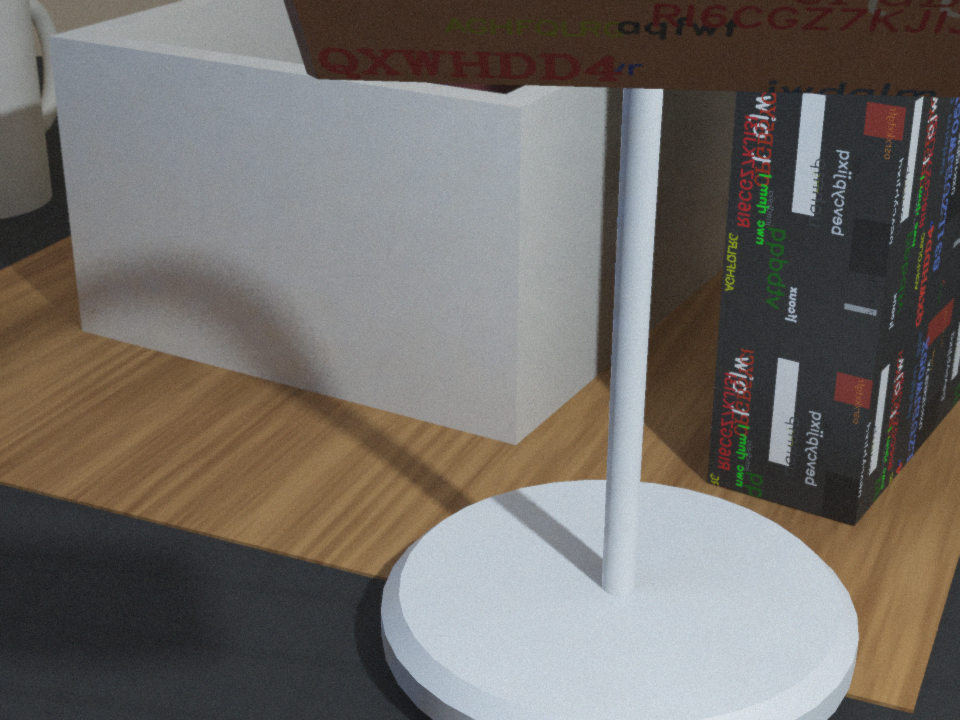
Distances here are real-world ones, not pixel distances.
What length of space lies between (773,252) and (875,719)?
14.3 cm

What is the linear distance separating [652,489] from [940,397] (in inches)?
5.24

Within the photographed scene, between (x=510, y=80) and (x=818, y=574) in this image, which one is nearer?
(x=510, y=80)

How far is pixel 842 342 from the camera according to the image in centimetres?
46.1

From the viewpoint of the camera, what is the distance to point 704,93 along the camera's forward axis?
24.46 inches

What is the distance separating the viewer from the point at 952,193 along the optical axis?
0.488 metres

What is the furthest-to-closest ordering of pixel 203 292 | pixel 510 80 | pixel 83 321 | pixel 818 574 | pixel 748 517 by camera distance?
pixel 83 321
pixel 203 292
pixel 748 517
pixel 818 574
pixel 510 80

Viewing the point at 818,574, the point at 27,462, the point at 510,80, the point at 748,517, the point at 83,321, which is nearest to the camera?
the point at 510,80

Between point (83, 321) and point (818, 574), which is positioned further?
point (83, 321)

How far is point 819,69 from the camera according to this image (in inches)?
7.25

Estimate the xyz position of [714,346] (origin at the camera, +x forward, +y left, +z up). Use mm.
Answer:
(609, -94, 5)

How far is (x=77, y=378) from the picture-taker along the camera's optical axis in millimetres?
579

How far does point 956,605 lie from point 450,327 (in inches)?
7.45

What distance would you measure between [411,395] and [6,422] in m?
0.145

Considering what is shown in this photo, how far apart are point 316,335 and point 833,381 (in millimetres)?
192

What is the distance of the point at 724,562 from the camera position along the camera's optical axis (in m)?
0.429

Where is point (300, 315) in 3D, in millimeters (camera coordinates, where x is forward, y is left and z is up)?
(559, 66, 16)

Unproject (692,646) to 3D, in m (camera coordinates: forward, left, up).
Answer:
(0.392, -0.055, -0.074)

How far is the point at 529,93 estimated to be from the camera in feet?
1.632

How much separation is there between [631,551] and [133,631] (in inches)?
5.60

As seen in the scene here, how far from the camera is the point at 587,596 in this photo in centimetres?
41.3

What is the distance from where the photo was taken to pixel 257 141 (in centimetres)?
53.9
